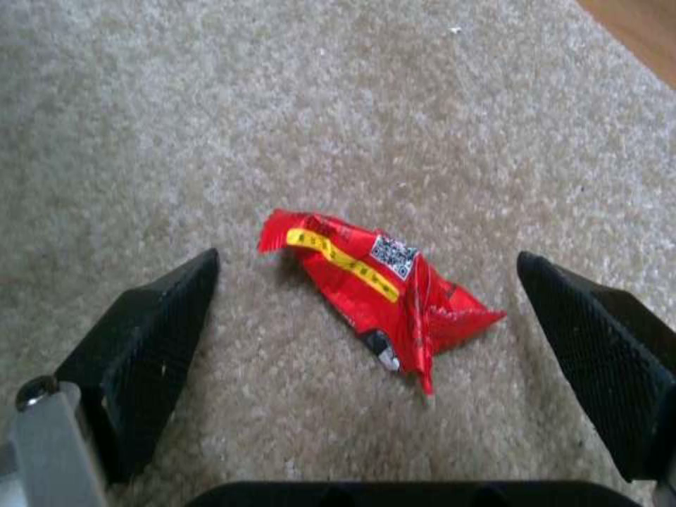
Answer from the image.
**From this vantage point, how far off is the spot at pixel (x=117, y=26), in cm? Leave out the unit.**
15.9

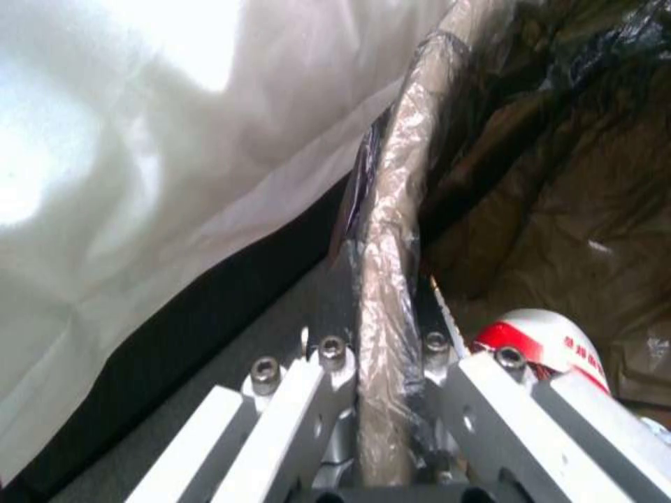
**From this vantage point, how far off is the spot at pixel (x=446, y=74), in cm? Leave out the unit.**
12.5

